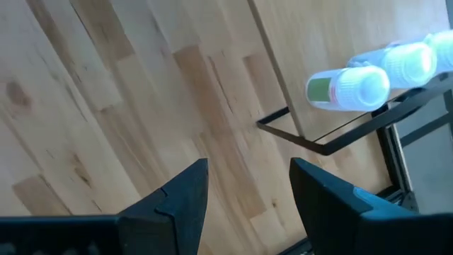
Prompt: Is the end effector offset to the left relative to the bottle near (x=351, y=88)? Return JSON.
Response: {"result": true}

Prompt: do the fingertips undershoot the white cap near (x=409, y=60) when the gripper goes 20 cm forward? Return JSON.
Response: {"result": false}

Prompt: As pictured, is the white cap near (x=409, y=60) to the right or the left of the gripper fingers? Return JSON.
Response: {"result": "right"}

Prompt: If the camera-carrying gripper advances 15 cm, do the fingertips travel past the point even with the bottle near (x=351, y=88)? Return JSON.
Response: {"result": true}

